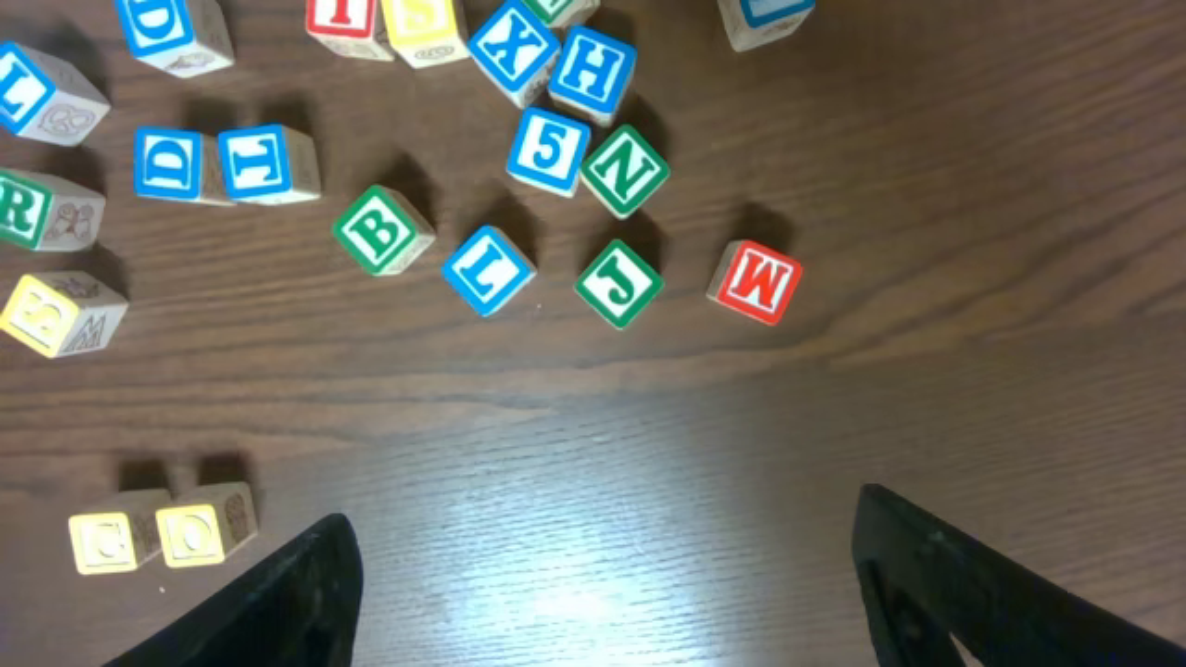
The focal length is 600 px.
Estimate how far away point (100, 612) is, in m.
0.329
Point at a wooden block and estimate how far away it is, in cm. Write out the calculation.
Position in the image: (113, 528)
Edge pixels: (117, 494), (125, 572)
Apparent size = sqrt((125 - 117)^2 + (572 - 494)^2) = 78 px
Actual size ≈ 3.9 cm
Depth = focal length * actual size / apparent size = 600 * 3.9 / 78 = 30.0 cm
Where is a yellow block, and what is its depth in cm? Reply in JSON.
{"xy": [39, 315], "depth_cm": 27.9}
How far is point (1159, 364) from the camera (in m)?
0.294
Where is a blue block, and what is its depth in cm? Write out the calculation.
Position in the image: (549, 147)
Edge pixels: (538, 185), (561, 117)
Apparent size = sqrt((561 - 538)^2 + (185 - 117)^2) = 72 px
Actual size ≈ 3.1 cm
Depth = focal length * actual size / apparent size = 600 * 3.1 / 72 = 25.8 cm
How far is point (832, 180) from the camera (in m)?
0.290
